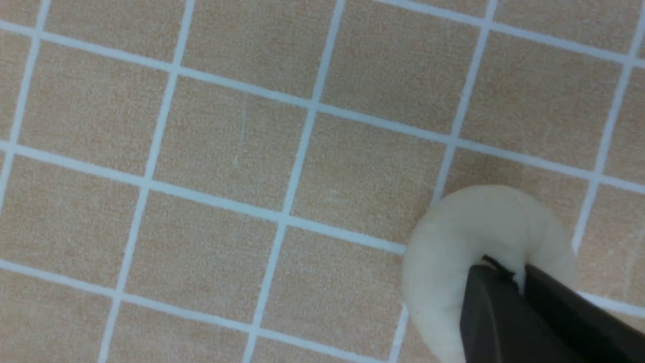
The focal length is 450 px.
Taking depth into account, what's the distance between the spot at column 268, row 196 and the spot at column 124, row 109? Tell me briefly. It comes to 57 mm.
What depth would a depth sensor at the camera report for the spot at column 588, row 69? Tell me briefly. Around 150 mm.
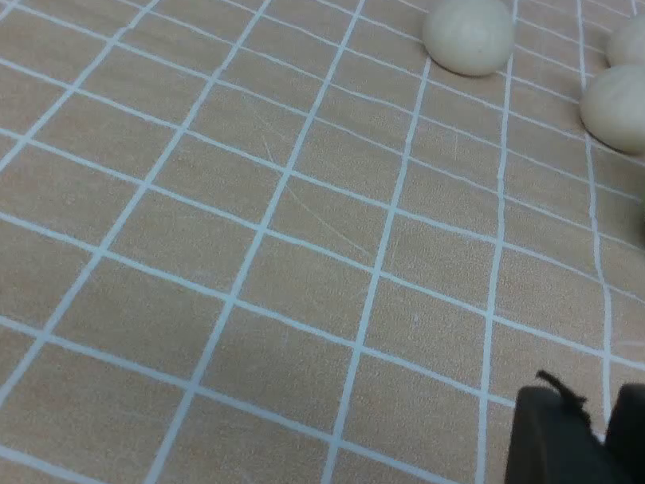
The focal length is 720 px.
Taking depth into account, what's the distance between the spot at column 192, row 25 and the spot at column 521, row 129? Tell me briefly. It comes to 180 mm.
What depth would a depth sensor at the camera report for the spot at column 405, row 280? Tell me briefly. Around 284 mm.
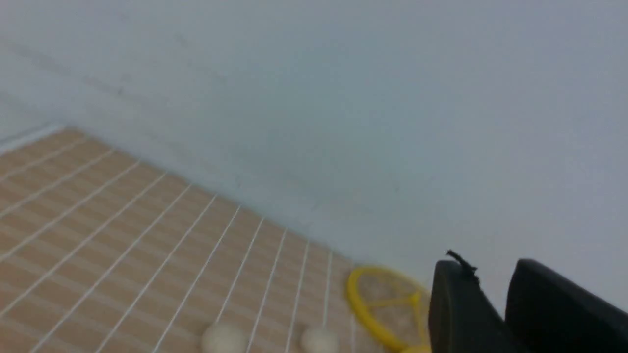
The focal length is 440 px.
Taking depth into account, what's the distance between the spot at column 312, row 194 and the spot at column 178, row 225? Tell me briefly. It comes to 208 mm.
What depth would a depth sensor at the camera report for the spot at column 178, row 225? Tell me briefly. Around 605 mm.
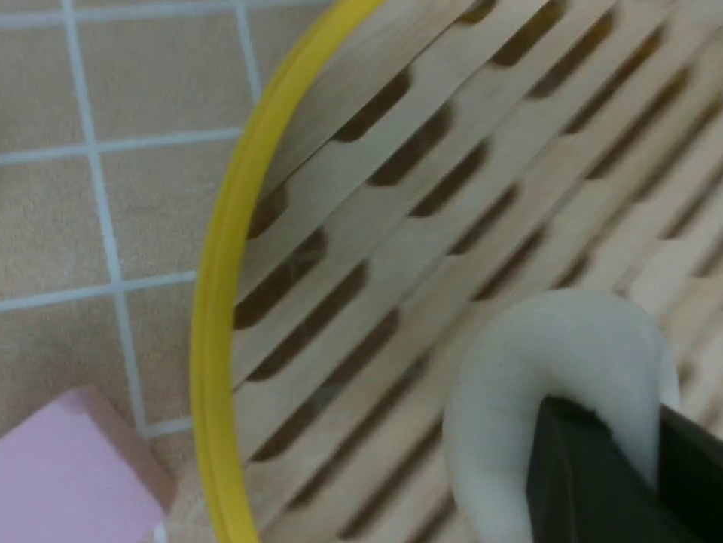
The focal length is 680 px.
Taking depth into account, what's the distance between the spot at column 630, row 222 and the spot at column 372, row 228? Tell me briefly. It comes to 78 mm.
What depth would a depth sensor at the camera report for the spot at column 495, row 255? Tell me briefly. Around 188 mm.
